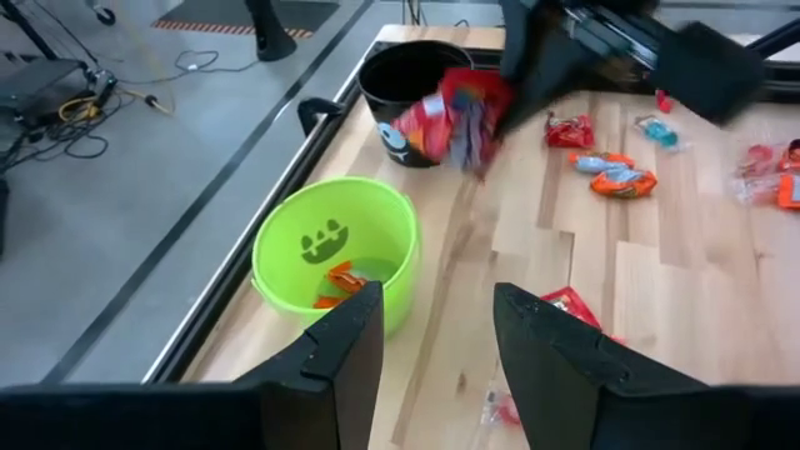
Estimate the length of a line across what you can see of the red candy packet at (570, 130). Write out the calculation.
Actual size ≈ 6.4 cm
Opposite edges: (545, 129), (591, 131)
Size in pixels = √((591 - 545)² + (131 - 129)²) = 46 px
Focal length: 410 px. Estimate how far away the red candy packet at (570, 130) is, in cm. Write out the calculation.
Distance from the camera = focal length × actual size / size in pixels = 410 × 6.4 / 46 = 57.0 cm
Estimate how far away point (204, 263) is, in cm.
160.0
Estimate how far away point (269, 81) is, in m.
2.391
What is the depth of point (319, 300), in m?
0.434
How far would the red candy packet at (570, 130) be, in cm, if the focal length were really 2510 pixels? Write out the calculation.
Distance from the camera = focal length × actual size / size in pixels = 2510 × 6.4 / 46 = 349.2 cm
